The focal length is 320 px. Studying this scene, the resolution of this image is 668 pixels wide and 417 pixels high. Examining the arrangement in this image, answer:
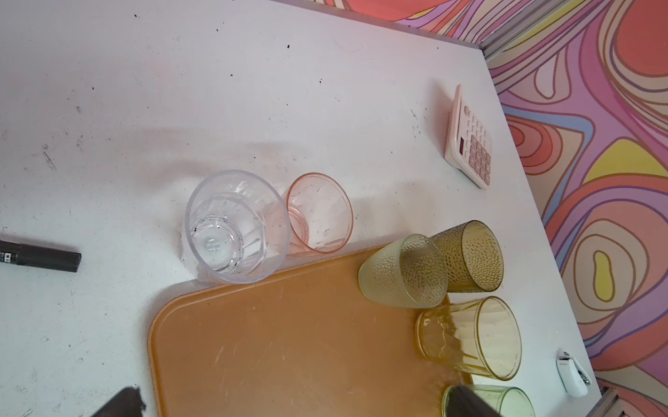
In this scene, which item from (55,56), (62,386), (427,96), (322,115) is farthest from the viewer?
(427,96)

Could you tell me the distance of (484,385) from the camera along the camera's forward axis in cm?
44.7

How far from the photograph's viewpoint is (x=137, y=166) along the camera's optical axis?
0.279 metres

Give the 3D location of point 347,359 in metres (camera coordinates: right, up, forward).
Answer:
(0.013, -0.159, 0.351)

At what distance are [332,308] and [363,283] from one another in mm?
49

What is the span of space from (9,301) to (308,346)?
0.258 metres

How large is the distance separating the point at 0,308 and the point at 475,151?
2.100 ft

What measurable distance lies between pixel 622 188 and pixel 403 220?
1.555 ft

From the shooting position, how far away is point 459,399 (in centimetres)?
9.1

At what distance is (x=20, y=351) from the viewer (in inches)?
7.75

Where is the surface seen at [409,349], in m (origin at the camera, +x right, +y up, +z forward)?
(0.092, -0.167, 0.406)

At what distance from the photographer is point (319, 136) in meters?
0.421

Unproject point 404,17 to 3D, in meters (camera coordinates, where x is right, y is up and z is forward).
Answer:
(0.123, 0.327, 0.627)

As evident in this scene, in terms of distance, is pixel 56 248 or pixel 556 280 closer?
pixel 56 248

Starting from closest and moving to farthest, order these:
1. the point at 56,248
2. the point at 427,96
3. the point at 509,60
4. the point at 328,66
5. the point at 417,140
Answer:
1. the point at 56,248
2. the point at 328,66
3. the point at 417,140
4. the point at 427,96
5. the point at 509,60

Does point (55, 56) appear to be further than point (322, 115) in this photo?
No

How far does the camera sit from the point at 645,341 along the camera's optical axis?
652 mm

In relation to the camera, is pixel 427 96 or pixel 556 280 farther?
pixel 556 280

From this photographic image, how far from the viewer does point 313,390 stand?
1.038 feet

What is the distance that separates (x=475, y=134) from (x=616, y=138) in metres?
0.274

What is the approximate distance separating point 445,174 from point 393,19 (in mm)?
290

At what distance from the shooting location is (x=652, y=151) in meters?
0.630

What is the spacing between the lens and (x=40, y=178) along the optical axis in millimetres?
232
